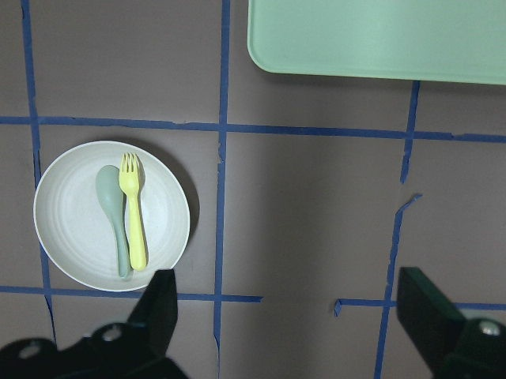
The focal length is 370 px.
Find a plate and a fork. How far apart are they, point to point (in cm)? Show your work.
Plate: pixel (73, 227), depth: about 49.0 cm
Fork: pixel (129, 170), depth: about 45.4 cm
Gap across the image: about 11.4 cm
Depth gap = 49.0 - 45.4 = 3.6 cm
Total distance = sqrt(gap across the image^2 + depth gap^2) = sqrt(11.4^2 + 3.6^2) = 12.0 cm
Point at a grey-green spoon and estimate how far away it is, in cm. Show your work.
Location: (109, 193)
Edge pixels: (104, 166), (126, 275)
Apparent size = sqrt((126 - 104)^2 + (275 - 166)^2) = 111 px
True size: about 14.6 cm
Distance from the camera = focal length * true size / apparent size = 370 * 14.6 / 111 = 48.7 cm
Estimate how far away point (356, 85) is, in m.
0.454
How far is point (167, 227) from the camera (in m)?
0.488
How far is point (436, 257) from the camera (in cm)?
50.5
